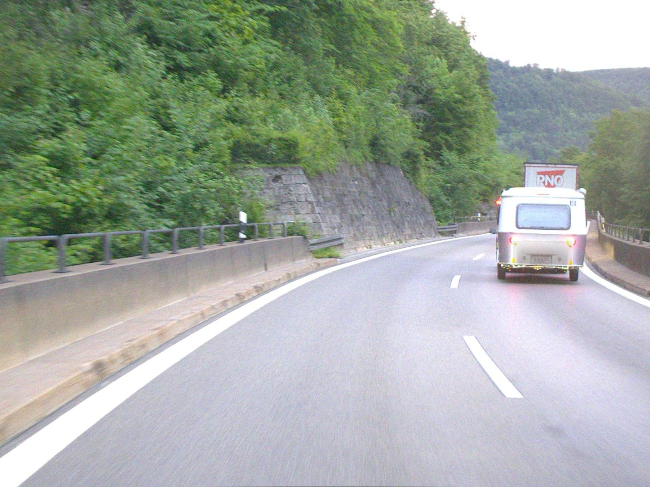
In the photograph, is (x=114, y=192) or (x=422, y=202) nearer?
(x=114, y=192)

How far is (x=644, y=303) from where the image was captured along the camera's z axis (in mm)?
26069

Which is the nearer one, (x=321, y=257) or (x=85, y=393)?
(x=85, y=393)

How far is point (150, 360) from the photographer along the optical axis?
47.0ft

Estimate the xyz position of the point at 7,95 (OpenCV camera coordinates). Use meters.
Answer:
(-7.84, -3.64, 34.37)

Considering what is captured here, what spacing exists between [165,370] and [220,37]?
39.4m

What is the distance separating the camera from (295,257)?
116 ft

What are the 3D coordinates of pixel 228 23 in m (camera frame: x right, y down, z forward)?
(-3.33, -7.55, 48.04)

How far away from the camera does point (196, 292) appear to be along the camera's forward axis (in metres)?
22.0

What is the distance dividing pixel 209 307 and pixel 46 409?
1035 centimetres

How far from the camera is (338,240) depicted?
143ft

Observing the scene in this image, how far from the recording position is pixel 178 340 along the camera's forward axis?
1625 centimetres

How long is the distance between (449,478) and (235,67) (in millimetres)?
40913

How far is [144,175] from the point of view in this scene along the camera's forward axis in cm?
3235

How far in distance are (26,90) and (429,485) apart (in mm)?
27879

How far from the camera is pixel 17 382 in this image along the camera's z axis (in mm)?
11278

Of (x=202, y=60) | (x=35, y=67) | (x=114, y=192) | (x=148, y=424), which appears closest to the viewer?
(x=148, y=424)

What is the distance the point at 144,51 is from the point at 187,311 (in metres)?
25.1

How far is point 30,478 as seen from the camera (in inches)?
314

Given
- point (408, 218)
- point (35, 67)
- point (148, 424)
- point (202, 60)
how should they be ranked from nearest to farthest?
point (148, 424), point (35, 67), point (202, 60), point (408, 218)

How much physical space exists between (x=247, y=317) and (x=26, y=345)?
334 inches

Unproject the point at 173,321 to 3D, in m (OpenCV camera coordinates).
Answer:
(-1.92, 0.98, 17.65)

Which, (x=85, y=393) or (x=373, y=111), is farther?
(x=373, y=111)
